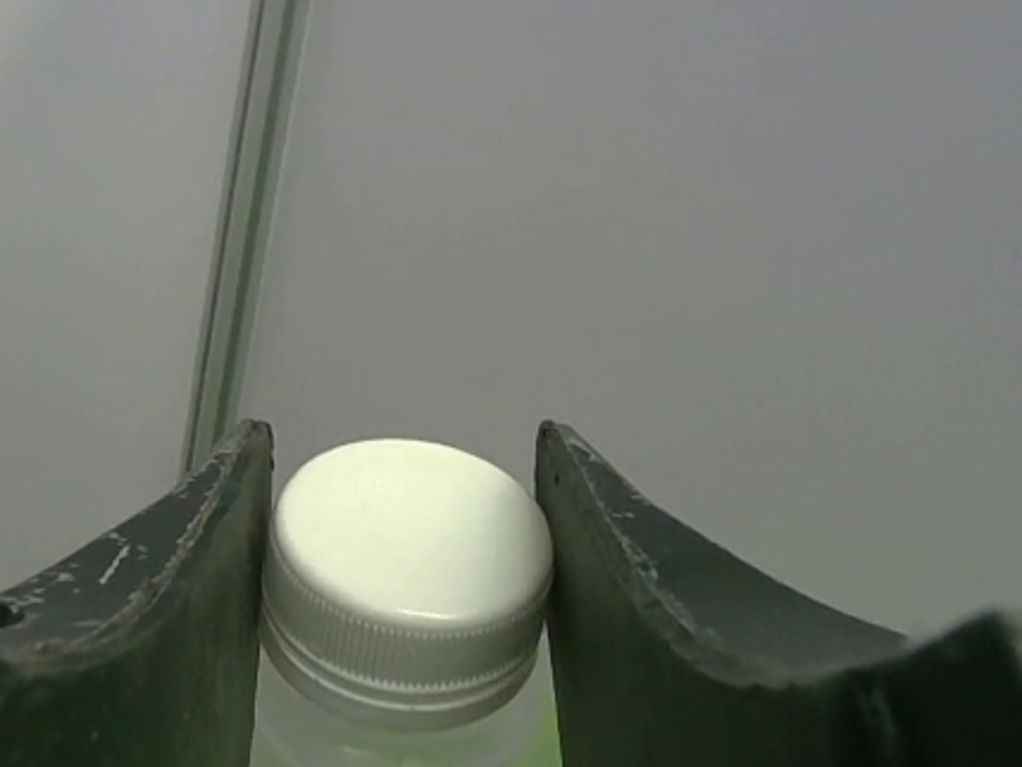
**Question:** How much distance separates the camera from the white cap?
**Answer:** 11.8 cm

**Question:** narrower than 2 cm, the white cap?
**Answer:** No

